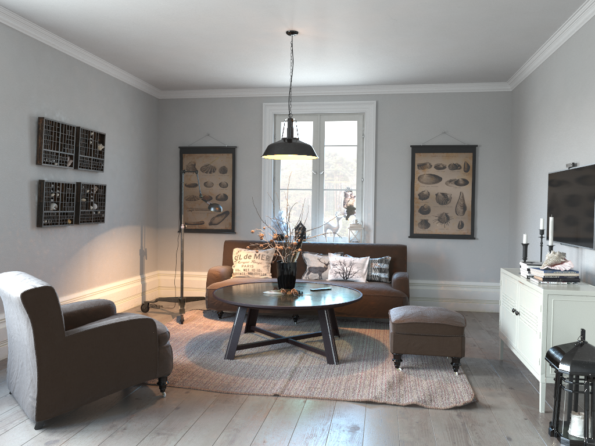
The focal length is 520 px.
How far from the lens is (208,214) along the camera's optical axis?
266 inches

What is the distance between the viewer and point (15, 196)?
13.9 ft

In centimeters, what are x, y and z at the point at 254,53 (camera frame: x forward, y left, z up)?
(507, 42, 163)

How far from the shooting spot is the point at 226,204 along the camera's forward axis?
264 inches

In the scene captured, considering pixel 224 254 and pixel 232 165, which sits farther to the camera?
pixel 232 165

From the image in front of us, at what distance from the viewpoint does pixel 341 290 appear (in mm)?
4673

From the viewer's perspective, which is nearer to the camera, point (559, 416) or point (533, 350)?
point (559, 416)

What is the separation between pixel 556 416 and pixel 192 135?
5351mm

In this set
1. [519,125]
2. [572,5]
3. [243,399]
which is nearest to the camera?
[243,399]

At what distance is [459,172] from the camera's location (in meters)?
6.21

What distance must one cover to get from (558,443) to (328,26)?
3.39 meters

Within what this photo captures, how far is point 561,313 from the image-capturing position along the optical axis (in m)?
3.11

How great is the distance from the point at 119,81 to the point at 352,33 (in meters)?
2.87

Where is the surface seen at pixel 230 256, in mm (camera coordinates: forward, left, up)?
(6097, 794, -435)

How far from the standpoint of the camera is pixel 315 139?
6.58m

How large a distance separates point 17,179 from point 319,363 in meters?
2.89

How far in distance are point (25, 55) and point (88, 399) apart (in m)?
2.97

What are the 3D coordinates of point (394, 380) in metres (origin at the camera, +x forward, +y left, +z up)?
(3.61, -0.68, -1.13)

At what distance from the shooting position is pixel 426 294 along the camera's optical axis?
20.7 ft

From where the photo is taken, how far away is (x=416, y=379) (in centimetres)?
369

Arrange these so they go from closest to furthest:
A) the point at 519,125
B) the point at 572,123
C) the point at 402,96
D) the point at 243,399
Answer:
the point at 243,399
the point at 572,123
the point at 519,125
the point at 402,96

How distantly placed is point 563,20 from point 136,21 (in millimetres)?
3412
